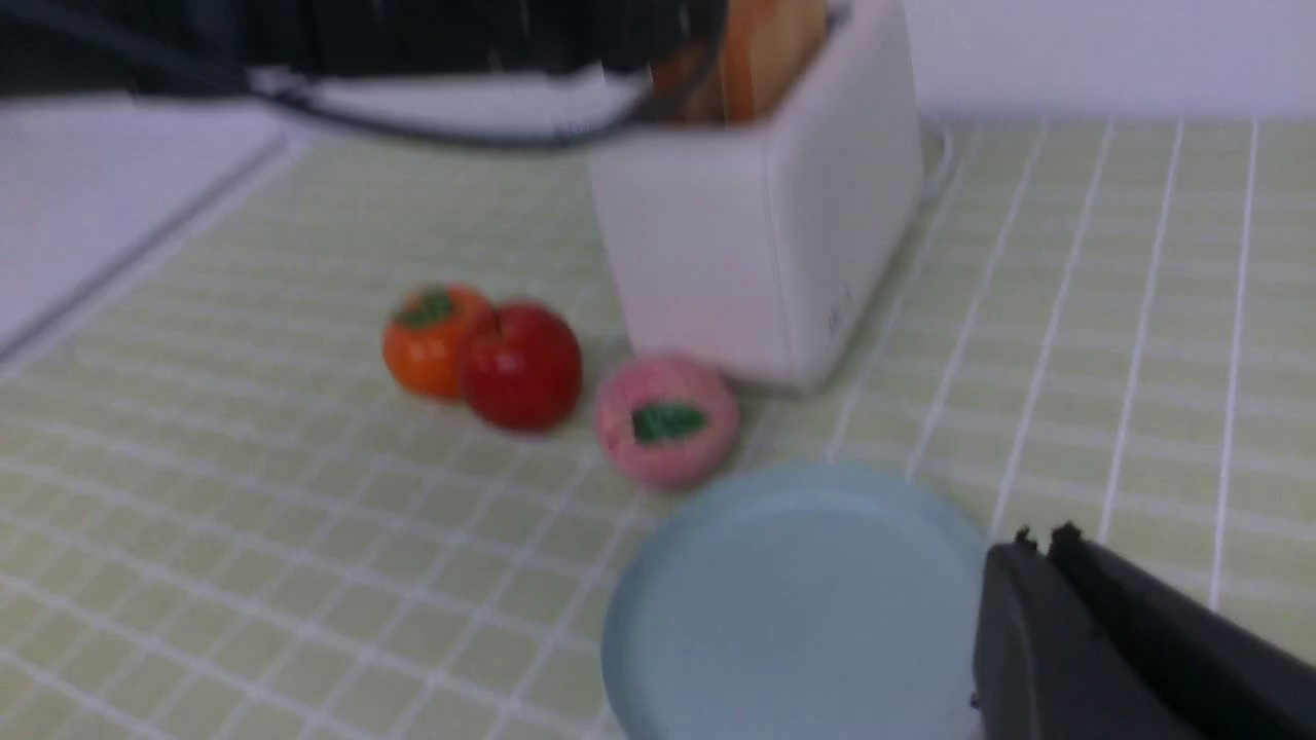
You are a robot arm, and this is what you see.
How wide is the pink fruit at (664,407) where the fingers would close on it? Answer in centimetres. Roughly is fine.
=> Something like 8 centimetres.
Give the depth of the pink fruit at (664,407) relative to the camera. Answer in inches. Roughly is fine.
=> Its depth is about 19 inches.
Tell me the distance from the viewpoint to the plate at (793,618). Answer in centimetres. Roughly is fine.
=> Approximately 42 centimetres.
